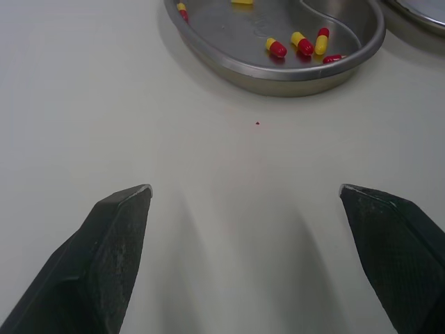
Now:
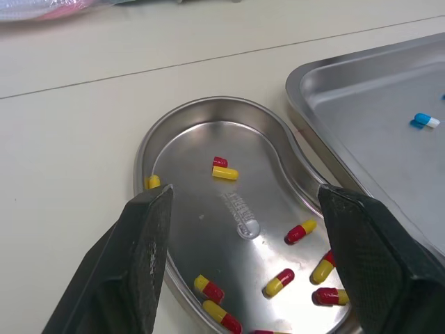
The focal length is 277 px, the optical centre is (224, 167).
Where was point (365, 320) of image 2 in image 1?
on the gripper
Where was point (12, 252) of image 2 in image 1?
[72, 49]
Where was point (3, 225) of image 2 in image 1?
[62, 36]
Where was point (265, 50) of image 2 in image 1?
out of view
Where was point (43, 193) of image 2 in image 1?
[89, 16]
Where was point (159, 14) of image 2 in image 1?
out of view
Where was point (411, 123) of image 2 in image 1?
out of view
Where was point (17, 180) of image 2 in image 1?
[68, 11]
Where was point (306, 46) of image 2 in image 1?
out of view
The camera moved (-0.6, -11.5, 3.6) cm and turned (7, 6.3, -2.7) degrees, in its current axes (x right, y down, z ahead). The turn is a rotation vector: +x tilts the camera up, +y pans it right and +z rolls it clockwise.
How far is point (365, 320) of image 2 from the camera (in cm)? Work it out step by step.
In image 1: it moves with the camera, so can't triangulate
Depth by eye ≈ 7.2 cm
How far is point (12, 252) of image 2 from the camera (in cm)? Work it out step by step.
In image 1: (72, 49)
Lens distortion: small
Corrected for the turn = (72, 49) rotated by (-7, -6.3, 2.7) degrees = (43, 73)
Shift in y = 73 - 252 = -179 px
Pixels from centre = 73 - 167 = -94 px
Depth = (focal length × move down - pixels from centre × move ahead) / shift = (277 × (-11.5) - (-94) × 3.6) / (-179) = (-3185.5 - (-338.4)) / (-179) = -2847.1 / (-179) = 15.9 cm
